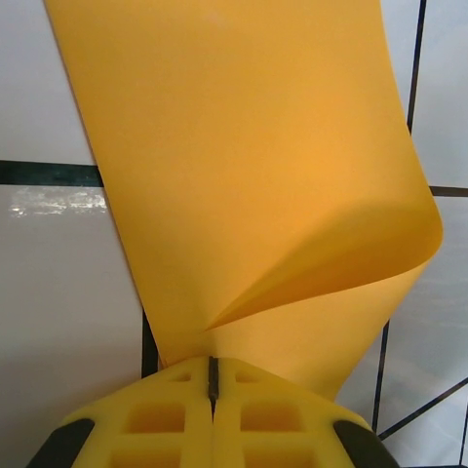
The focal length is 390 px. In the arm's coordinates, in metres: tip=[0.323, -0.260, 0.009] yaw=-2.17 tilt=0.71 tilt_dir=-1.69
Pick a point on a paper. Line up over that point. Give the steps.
Paper: pixel (239, 166)
Going straight down, the gripper lands at: (205, 371)
Gap right in the picture ≈ 0.009 m
Gap up in the picture ≈ 0.050 m
Picture right, in the arm's axes = (cos(yaw), sin(yaw)) = (cos(-2.17), sin(-2.17)) = (-0.564, -0.826)
Picture up, in the arm's axes = (-sin(yaw), cos(yaw)) = (0.826, -0.564)
Move = gap right * picture right + gap up * picture up = 0.009 * (-0.564, -0.826) + 0.050 * (0.826, -0.564) = (0.036, -0.036) m
New position = tip + move = (0.323, -0.260) + (0.036, -0.036) = (0.359, -0.296) m
Length of the move = sqrt(0.036^2 + (-0.036)^2) = 0.051 m
Lined up already (within 0.02 m)? 0.051 >= 0.02, so no
